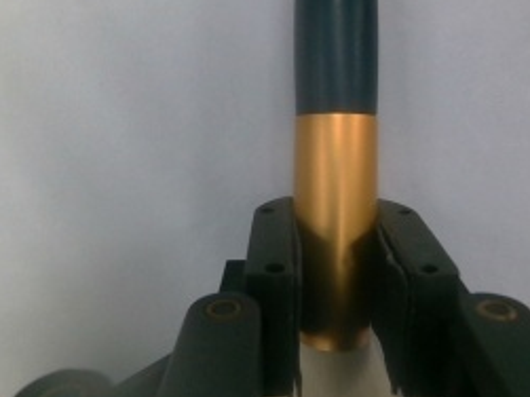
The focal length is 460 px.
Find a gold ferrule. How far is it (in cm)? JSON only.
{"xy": [336, 140], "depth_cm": 7.4}
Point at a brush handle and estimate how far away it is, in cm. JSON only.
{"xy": [336, 15], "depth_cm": 7.3}
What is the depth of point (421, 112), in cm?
10.7
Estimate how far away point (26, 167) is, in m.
0.113
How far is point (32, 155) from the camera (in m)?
0.113
